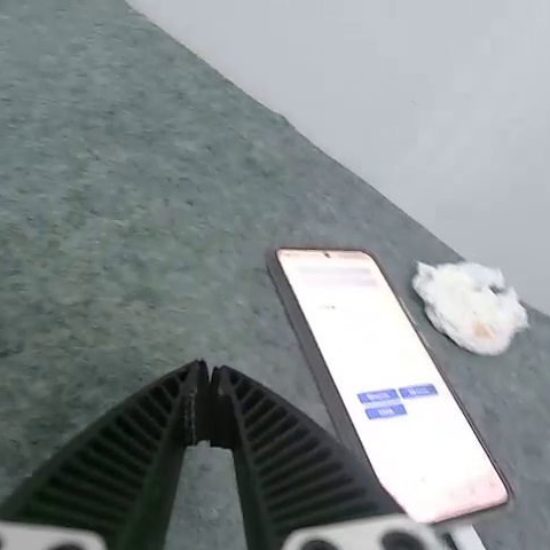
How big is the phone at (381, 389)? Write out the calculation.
Actual span ≈ 15.8 cm
Opposite edges: (298, 247), (459, 521)
Apparent span = √((459 - 298)² + (521 - 247)²) = 318 px
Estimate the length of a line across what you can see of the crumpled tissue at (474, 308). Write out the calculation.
Actual span ≈ 6.6 cm
Opposite edges: (441, 263), (505, 350)
Apparent span = √((505 - 441)² + (350 - 263)²) = 108 px
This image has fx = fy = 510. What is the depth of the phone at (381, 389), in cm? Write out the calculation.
Depth = focal length · actual span / apparent span = 510 · 15.8 / 318 = 25.3 cm
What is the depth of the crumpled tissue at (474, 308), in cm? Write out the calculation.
Depth = focal length · actual span / apparent span = 510 · 6.6 / 108 = 31.2 cm
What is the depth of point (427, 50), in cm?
38.6
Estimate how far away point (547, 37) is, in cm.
34.1
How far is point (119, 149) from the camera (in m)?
0.31
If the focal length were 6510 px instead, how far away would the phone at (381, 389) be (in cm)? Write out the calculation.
Depth = focal length · actual span / apparent span = 6510 · 15.8 / 318 = 323.5 cm
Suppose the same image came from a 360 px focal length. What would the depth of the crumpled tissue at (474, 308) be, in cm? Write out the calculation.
Depth = focal length · actual span / apparent span = 360 · 6.6 / 108 = 22.0 cm
